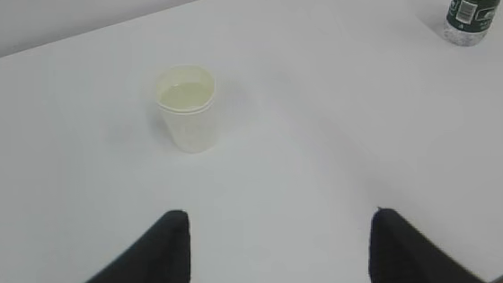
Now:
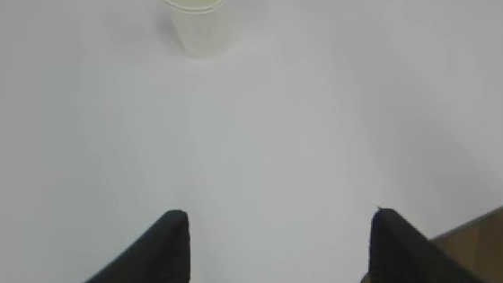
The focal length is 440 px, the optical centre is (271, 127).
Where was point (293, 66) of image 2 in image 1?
[279, 156]
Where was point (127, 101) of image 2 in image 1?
[123, 200]
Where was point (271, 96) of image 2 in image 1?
[261, 186]
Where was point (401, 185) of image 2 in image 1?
hidden
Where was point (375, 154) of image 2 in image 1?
[364, 238]
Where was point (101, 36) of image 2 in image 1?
[97, 137]
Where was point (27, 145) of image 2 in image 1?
[24, 249]
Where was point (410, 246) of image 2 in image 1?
on the gripper
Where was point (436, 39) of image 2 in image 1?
[411, 124]
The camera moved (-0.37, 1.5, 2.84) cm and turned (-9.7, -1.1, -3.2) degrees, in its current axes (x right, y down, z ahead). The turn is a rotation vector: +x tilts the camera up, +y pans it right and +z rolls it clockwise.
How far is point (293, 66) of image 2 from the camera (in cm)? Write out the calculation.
Match in image 1: (279, 156)
Lens distortion: small
Without the rotation = (279, 156) rotated by (9.7, 1.1, 3.2) degrees = (288, 82)
Parallax in y = 82 - 66 = 16 px
Pixels from centre = 82 - 127 = -45 px
Depth = (focal length * move down - pixels from centre * move ahead) / parallax = (440 * 1.5 - (-45) * 2.84) / 16 = (660 - (-127.8)) / 16 = 787.8 / 16 = 49.2 cm
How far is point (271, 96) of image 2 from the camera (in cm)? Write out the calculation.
Match in image 1: (261, 186)
Lens distortion: small
Without the rotation = (261, 186) rotated by (9.7, 1.1, 3.2) degrees = (268, 111)
Parallax in y = 111 - 96 = 15 px
Pixels from centre = 111 - 127 = -16 px
Depth = (focal length * move down - pixels from centre * move ahead) / parallax = (440 * 1.5 - (-16) * 2.84) / 15 = (660 - (-45.44)) / 15 = 705.44 / 15 = 47.0 cm
